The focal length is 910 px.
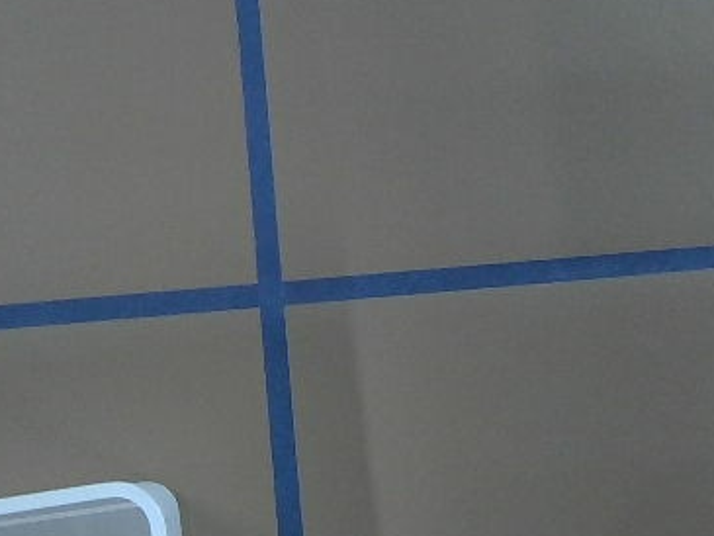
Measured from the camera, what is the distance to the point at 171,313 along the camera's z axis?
366 millimetres

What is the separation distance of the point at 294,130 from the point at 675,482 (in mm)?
212

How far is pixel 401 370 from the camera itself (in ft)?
1.213

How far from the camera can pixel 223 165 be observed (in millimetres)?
376

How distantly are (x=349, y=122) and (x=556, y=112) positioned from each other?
88 millimetres

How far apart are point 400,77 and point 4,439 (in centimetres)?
21.9

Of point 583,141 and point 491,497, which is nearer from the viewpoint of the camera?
point 491,497

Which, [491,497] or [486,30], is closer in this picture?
[491,497]

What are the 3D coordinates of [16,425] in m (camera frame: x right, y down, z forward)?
(-0.135, 0.063, 0.355)

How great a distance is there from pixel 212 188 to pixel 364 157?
0.212 ft

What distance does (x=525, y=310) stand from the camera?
1.237 ft

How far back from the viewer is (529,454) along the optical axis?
1.211 feet

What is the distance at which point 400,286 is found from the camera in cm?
37.5

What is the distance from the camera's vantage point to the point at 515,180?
1.261 feet

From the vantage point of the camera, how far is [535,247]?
38.1cm

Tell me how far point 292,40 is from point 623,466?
223 mm

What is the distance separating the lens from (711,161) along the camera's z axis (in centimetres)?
39.2

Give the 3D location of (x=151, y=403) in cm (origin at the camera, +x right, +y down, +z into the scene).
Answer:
(-8.2, 5.4, 36.0)

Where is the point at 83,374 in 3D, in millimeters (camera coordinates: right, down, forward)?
(-110, 43, 360)

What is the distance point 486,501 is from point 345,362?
0.079 metres
